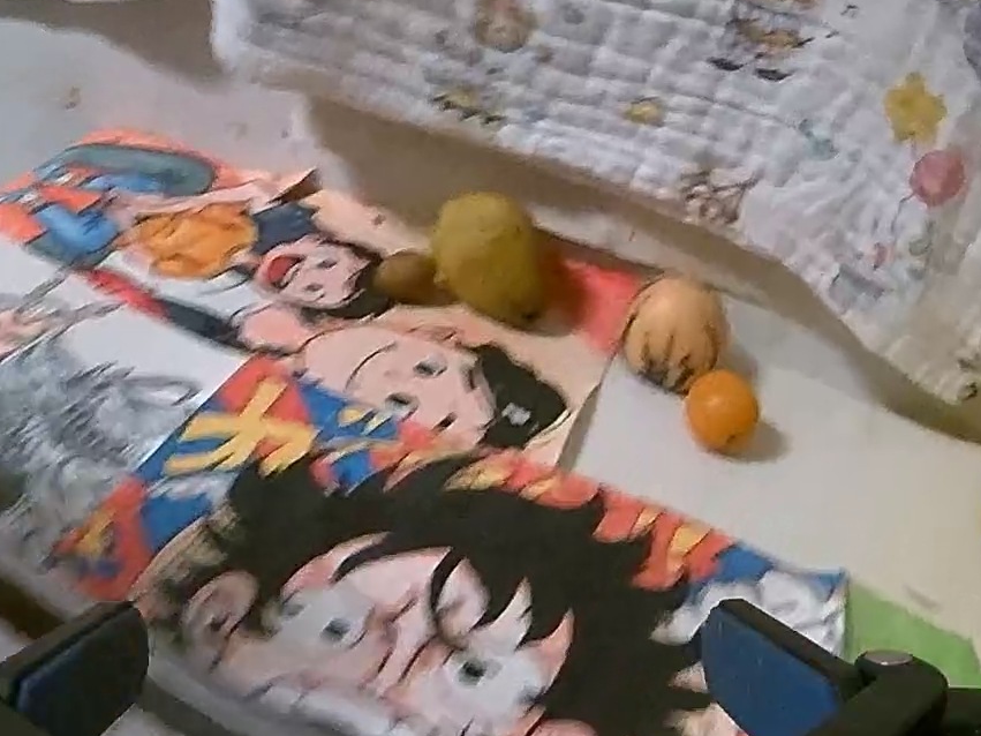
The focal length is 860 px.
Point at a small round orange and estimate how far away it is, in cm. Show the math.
Position in the image: (718, 403)
Edge pixels: (703, 374), (738, 443)
Size in the image = √((738 − 703)² + (443 − 374)²) = 77 px
True size ≈ 3.4 cm
Depth = focal length × true size ÷ size in the image = 860 × 3.4 ÷ 77 = 38.0 cm
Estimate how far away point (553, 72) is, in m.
0.383
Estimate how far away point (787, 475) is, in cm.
36.0
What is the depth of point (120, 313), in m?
0.389
